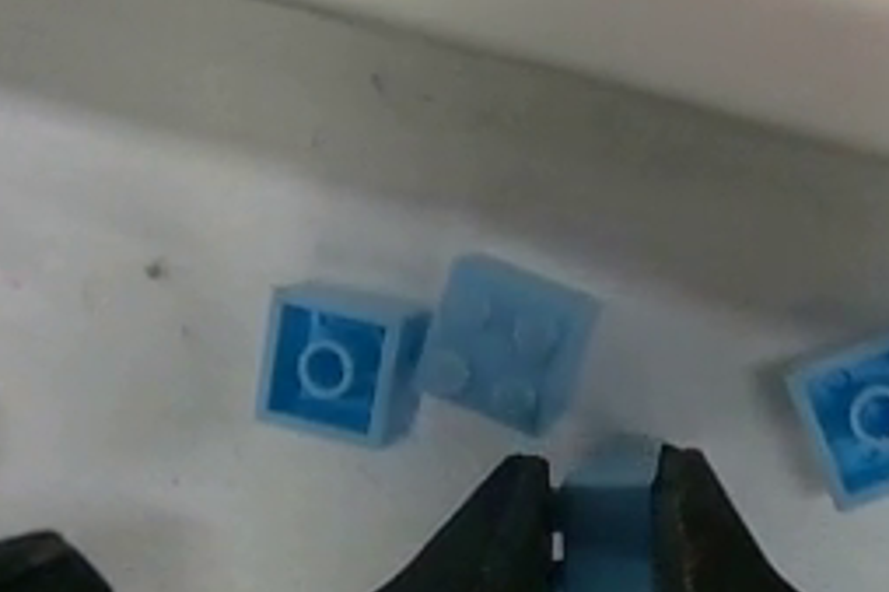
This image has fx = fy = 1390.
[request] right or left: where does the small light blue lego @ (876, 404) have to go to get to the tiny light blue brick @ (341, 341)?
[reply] left
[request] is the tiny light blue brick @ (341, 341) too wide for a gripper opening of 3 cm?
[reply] no
